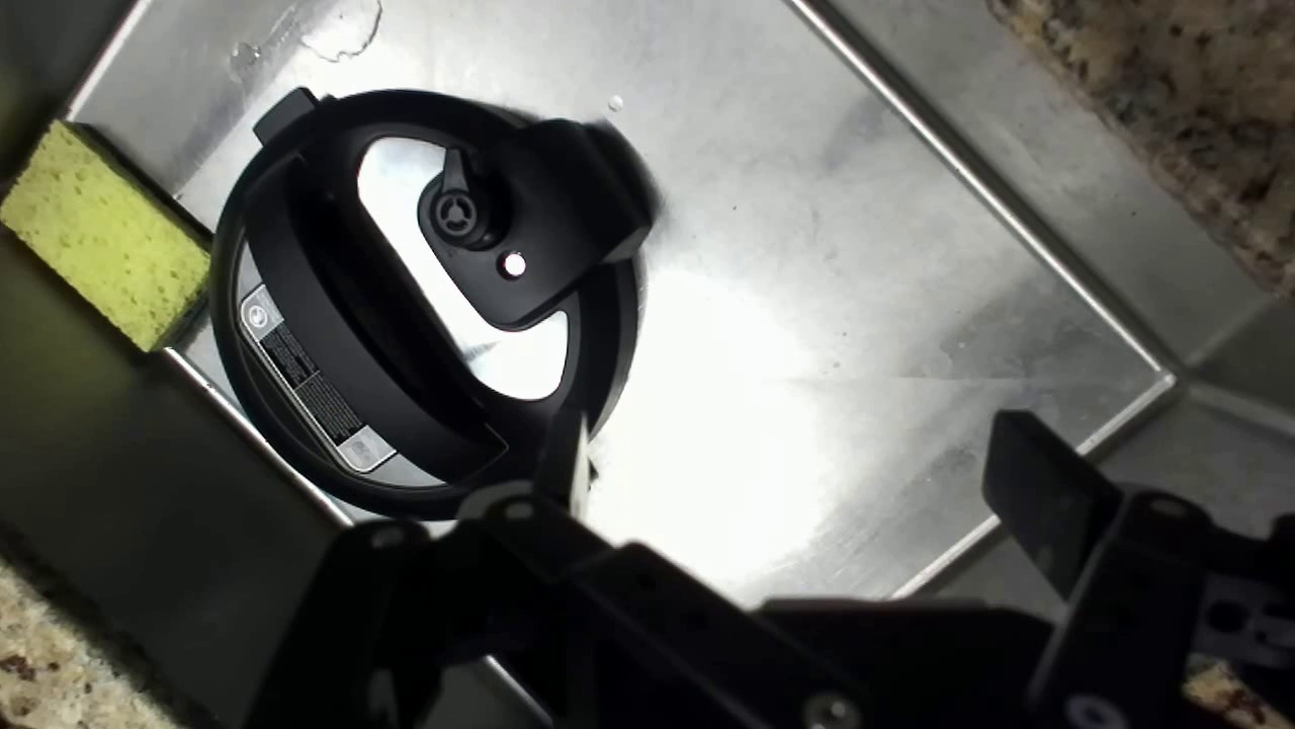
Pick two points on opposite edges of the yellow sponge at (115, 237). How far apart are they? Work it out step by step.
Actual span ≈ 12.2 cm
Edge pixels: (29, 158), (196, 311)
Span in the image = √((196 - 29)² + (311 - 158)²) = 226 px
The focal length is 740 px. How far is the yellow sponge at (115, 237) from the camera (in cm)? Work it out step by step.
Depth = focal length × actual span / span in the image = 740 × 12.2 / 226 = 39.9 cm
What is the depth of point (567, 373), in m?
0.353
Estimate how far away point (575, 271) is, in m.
0.332
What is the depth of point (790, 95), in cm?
35.9
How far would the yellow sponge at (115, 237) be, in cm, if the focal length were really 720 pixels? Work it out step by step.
Depth = focal length × actual span / span in the image = 720 × 12.2 / 226 = 38.9 cm
